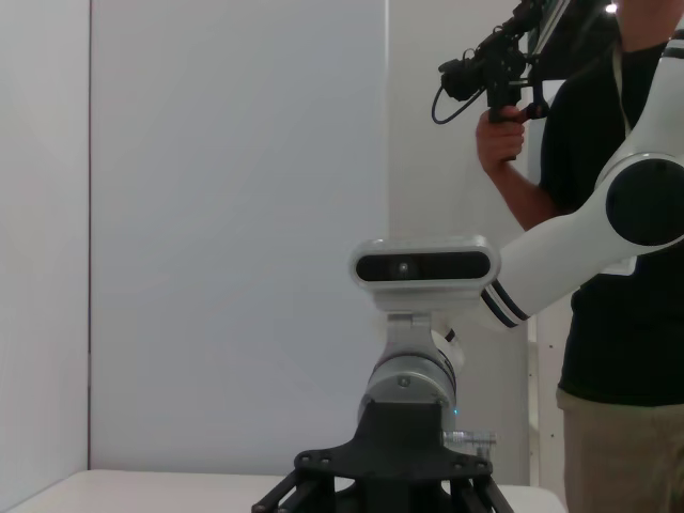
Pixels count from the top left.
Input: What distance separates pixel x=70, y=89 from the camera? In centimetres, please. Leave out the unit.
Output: 83.8
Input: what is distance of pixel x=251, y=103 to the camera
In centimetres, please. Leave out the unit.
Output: 86.7
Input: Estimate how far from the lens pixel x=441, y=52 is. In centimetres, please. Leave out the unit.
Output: 185.5
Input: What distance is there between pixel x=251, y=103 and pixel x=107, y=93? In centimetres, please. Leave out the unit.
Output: 19.5
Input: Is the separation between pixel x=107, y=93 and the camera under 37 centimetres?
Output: No.
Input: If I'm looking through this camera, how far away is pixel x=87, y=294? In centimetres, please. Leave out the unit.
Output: 86.0
